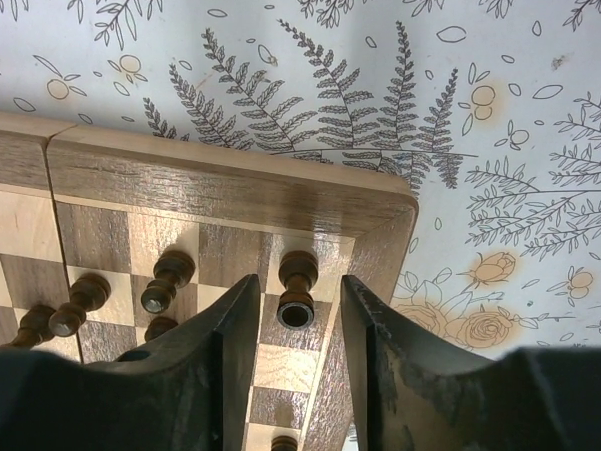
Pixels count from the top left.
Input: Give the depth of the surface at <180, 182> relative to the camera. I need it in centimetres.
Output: The distance from the camera to the surface at <180, 182> is 14.9 cm.
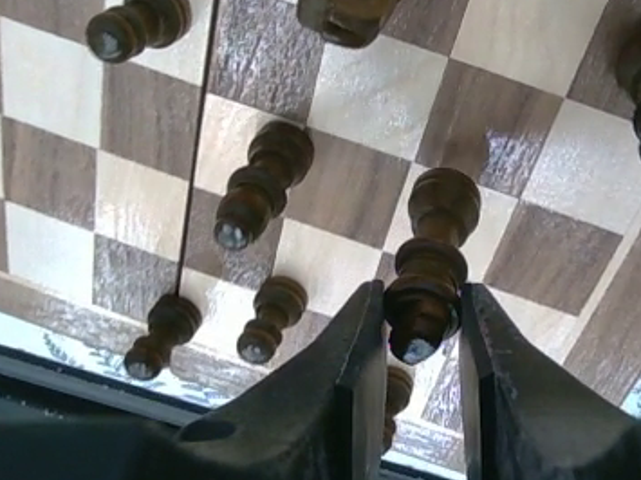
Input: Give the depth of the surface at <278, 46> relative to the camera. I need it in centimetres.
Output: The distance from the camera to the surface at <278, 46> is 17.8 cm.
